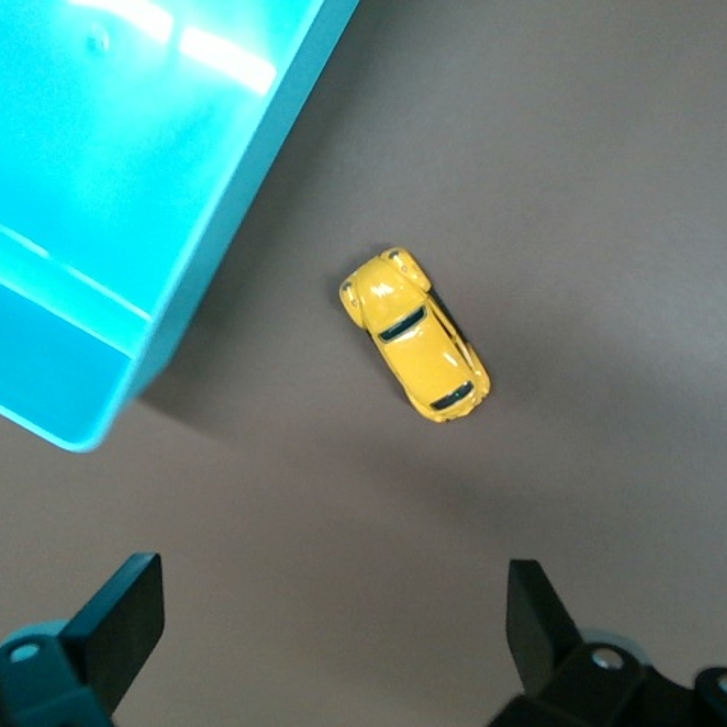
width of the yellow beetle car? Round it. 4 centimetres
Can you tell how far the yellow beetle car is from the camera? Round it. 32 centimetres
The yellow beetle car, length end to end? Round it. 10 centimetres
How far is the turquoise bin seen at (81, 147) away from the yellow beetle car seen at (390, 299)? Round it. 19 centimetres
